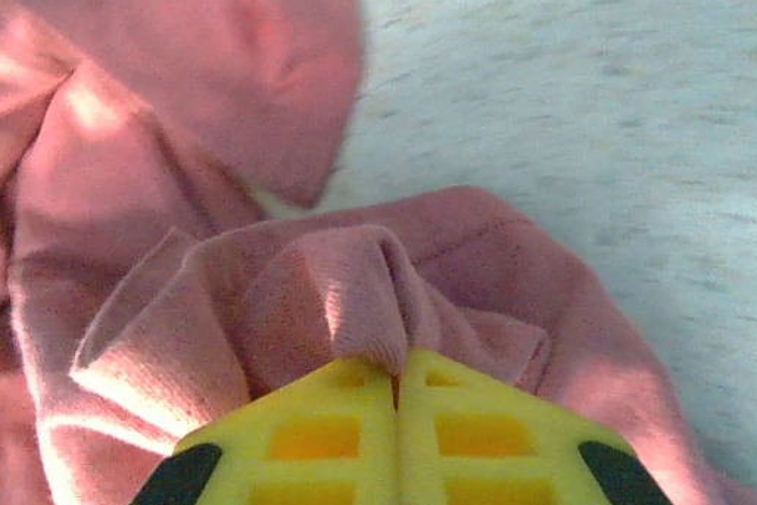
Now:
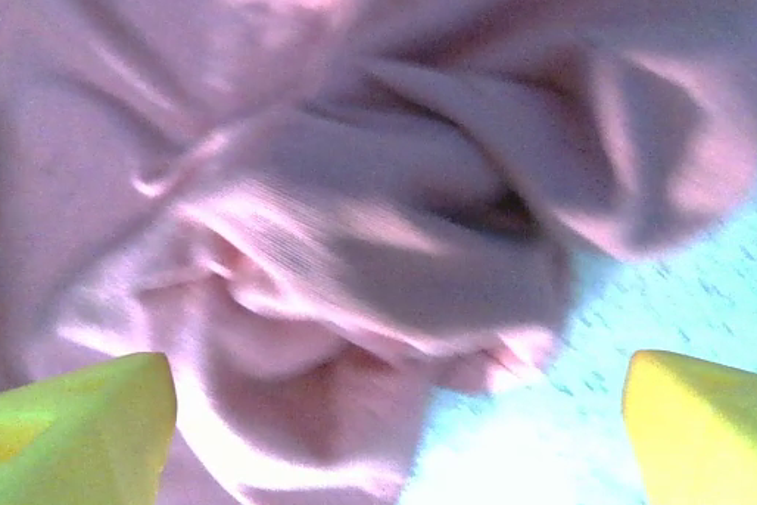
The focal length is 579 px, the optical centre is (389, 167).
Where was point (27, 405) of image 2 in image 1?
on the gripper
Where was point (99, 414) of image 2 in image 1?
on the gripper
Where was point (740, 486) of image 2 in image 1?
on the gripper
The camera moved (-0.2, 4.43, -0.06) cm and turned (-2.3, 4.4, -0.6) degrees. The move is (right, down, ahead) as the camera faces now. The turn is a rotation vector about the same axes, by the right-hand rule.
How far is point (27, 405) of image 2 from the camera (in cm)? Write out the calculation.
Match in image 1: it moves with the camera, so can't triangulate
Depth ~ 7.3 cm
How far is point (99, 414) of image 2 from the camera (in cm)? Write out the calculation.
Match in image 1: it moves with the camera, so can't triangulate
Depth ~ 7.3 cm
